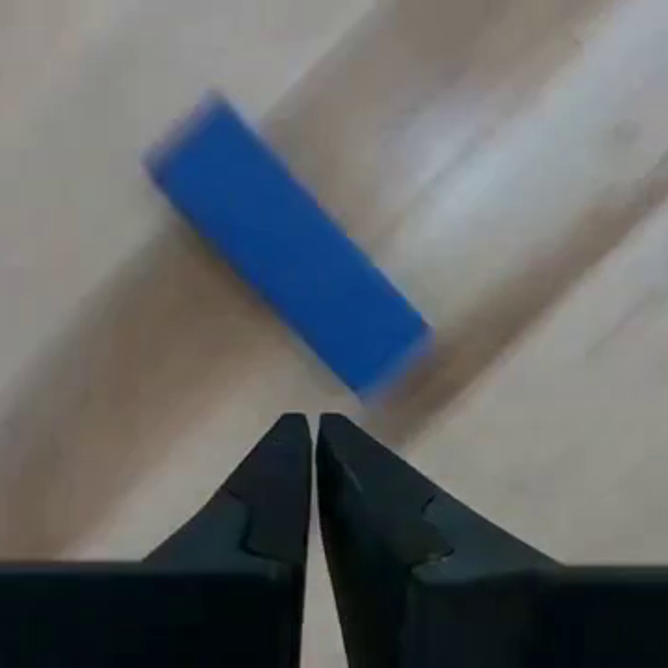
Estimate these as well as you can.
<question>Along its longest axis, how long is the single blue block at (286, 245)? Give it in millimeters.</question>
<answer>87</answer>
<question>Find the true width of the single blue block at (286, 245). Give it in millimeters.</question>
<answer>27</answer>
